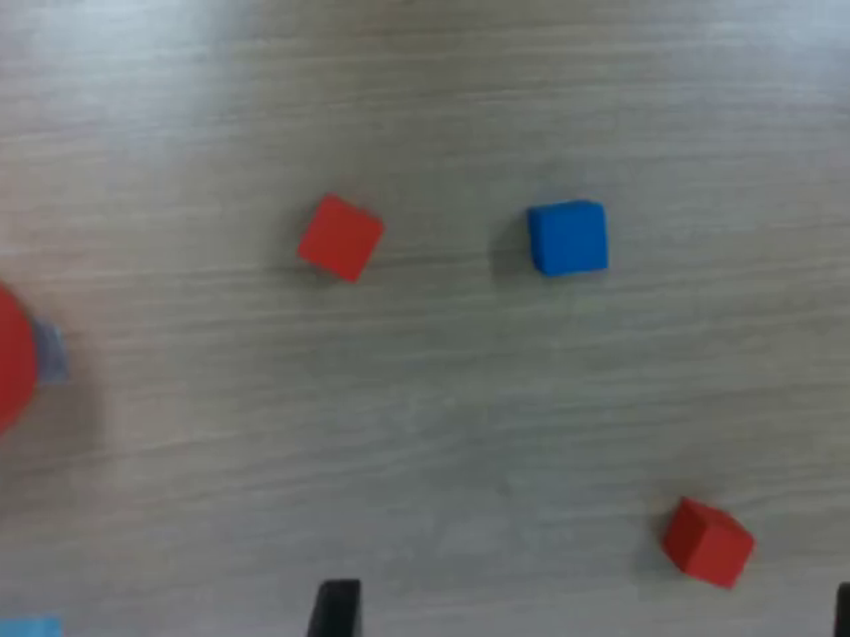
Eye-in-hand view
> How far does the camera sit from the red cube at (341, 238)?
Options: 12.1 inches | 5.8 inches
12.1 inches
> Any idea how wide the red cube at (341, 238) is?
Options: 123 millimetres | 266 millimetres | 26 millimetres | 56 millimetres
26 millimetres
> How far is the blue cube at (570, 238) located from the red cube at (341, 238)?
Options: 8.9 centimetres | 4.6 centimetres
8.9 centimetres
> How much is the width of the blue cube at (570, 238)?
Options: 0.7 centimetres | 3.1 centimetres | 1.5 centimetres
3.1 centimetres
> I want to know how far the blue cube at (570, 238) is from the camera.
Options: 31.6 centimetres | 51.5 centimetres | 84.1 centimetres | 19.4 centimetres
31.6 centimetres
